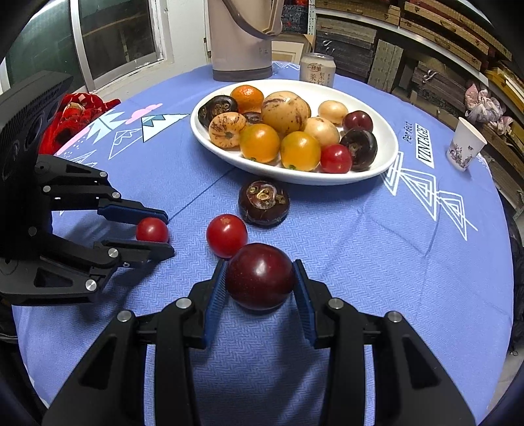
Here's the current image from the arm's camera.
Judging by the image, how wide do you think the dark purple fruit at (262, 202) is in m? 0.040 meters.
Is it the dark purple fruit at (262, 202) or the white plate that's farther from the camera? The white plate.
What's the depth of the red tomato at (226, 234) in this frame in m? 0.128 meters.
